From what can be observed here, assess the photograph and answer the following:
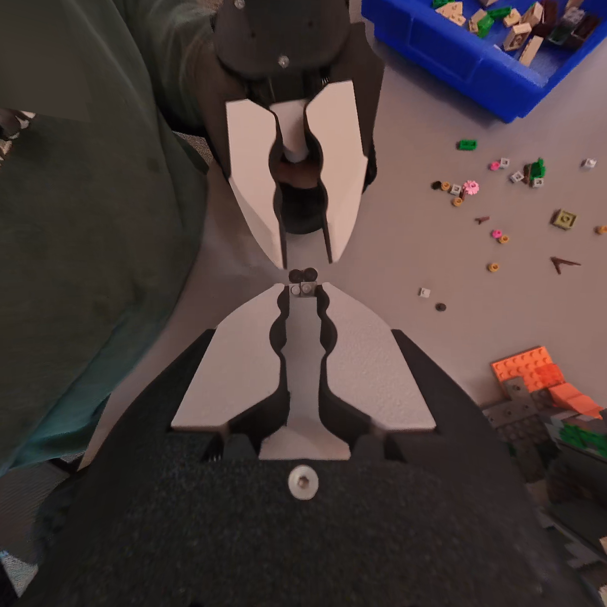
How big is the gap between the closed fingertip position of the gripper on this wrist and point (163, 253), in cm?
16.5

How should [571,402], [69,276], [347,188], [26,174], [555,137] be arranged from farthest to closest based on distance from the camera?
[555,137] > [571,402] > [69,276] > [26,174] > [347,188]

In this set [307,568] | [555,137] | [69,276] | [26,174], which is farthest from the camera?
[555,137]

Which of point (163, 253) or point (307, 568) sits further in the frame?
point (163, 253)

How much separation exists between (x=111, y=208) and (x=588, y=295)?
0.418 metres

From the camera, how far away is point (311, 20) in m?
0.131

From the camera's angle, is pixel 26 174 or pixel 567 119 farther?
pixel 567 119

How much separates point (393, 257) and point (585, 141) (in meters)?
0.228

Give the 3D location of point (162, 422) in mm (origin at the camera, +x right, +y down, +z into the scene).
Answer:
(-35, 30, 64)

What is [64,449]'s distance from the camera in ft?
0.841

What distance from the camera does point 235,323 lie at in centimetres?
9.8

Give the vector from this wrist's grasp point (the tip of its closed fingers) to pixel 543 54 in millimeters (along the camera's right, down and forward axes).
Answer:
(259, -259, 130)

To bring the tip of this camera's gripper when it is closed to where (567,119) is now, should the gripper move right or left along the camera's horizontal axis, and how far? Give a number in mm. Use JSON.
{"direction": "right", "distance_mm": 274}

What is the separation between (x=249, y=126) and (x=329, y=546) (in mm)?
168

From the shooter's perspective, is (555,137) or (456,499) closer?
(456,499)

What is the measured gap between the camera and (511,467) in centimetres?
5.6

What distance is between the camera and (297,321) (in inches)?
9.99

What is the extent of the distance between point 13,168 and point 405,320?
30.2cm

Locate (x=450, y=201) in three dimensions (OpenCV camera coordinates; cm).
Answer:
(15.1, -10.4, 26.1)

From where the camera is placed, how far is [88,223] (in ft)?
0.605

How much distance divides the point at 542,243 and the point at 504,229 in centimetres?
3.6

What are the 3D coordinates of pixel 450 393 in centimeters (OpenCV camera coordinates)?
(4.1, 2.5, 7.1)

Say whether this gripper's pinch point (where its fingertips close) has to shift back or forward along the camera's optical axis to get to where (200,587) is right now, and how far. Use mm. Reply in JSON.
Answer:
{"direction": "back", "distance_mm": 106}

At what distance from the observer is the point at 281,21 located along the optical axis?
132 millimetres

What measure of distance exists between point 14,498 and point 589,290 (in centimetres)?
64.2

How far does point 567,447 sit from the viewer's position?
20.0cm

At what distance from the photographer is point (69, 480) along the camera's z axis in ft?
0.750
